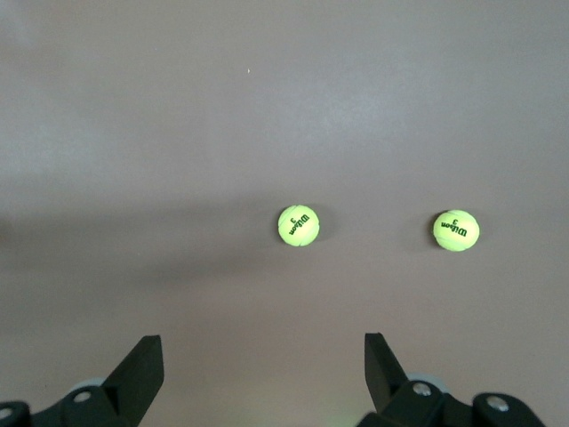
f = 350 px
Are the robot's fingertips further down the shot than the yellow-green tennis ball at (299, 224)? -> Yes.
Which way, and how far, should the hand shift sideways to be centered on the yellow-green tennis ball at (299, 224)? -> Right 34 millimeters.
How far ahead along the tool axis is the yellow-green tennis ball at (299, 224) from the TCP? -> 384 millimeters.
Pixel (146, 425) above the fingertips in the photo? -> No.
